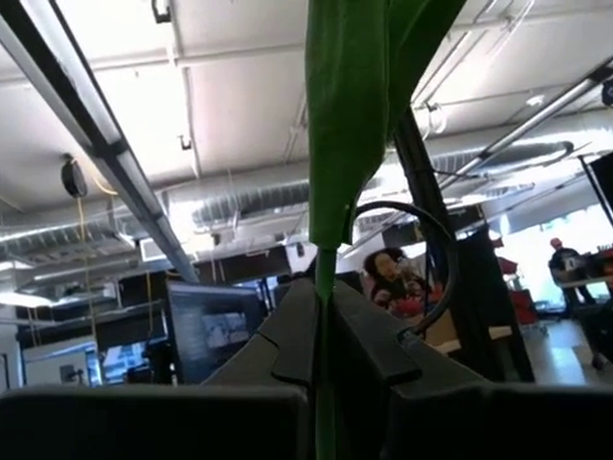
**Need the closer of the broad leaf located at <363, 90> and the surface at <14, 366> to the camera. Tell me briefly.**
The broad leaf located at <363, 90>, by the look of it.

**Give the range difference of the surface at <506, 106> relative to the surface at <30, 145>. (in centimeters) Round it. Tell me briefly.**
Depth difference is 143 centimeters.

**Can you tell how far the surface at <78, 137> is from the camera (centimeters)? Round it. Tell me briefly.**
That's 176 centimeters.

**Compute the depth of the surface at <267, 110> in camera coordinates. (in centimeters) Round it. Tell me briefly.**
Maybe 330 centimeters.

